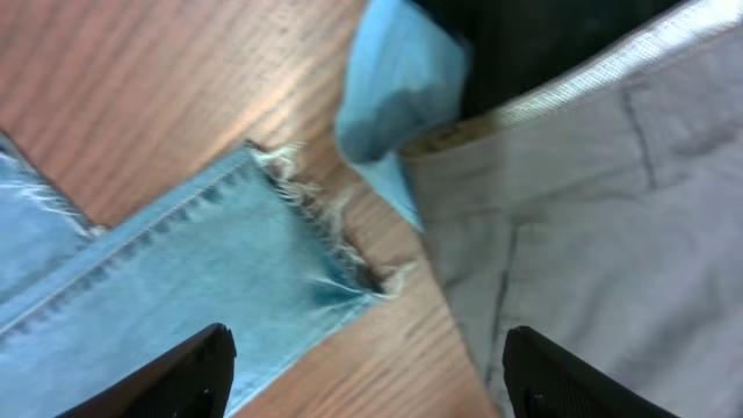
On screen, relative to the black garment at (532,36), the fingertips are lower.
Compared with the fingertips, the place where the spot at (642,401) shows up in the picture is lower.
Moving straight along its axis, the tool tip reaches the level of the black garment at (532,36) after 4.5 inches.
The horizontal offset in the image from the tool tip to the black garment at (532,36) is 2.9 inches right.
